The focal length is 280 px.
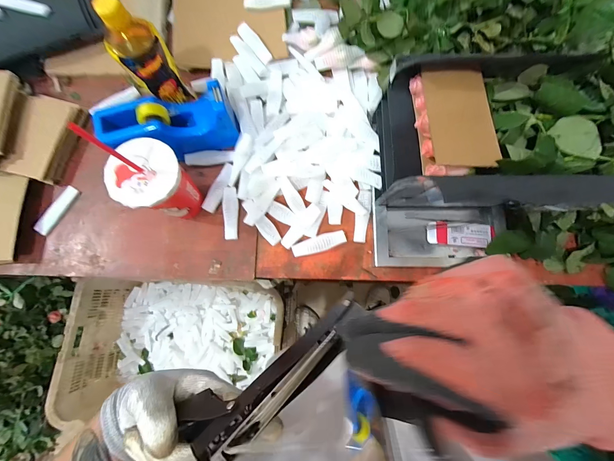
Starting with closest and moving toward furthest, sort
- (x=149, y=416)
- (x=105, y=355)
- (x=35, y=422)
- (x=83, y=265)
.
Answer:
1. (x=149, y=416)
2. (x=83, y=265)
3. (x=105, y=355)
4. (x=35, y=422)

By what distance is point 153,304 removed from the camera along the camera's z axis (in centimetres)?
115.3

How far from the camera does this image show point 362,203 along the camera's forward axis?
0.466m

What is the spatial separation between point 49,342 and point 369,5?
1.655 meters

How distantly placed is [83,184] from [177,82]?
25.8cm

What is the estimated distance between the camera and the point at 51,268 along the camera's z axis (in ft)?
1.532

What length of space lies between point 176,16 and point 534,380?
0.731m

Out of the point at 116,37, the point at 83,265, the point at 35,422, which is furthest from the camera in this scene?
the point at 35,422

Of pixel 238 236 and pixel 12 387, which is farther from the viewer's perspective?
pixel 12 387

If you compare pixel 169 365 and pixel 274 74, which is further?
pixel 169 365

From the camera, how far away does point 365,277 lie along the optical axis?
0.457 metres

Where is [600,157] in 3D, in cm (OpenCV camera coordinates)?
(33.5, -8.3, 31.7)

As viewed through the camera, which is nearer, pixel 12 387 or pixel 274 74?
pixel 274 74

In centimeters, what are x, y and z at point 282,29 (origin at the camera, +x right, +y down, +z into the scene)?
(-4.6, -38.0, 52.6)

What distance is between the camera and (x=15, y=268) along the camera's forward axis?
456mm

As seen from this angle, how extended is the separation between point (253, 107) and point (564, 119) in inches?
17.17

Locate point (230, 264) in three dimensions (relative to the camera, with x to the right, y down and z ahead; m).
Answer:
(-0.129, 0.056, 0.464)

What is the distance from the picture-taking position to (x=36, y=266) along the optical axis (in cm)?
47.1

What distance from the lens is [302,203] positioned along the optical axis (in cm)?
46.8

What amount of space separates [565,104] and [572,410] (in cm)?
33.9

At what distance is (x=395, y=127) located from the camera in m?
0.410

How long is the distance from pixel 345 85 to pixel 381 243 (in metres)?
0.297

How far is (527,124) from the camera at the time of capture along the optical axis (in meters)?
0.323
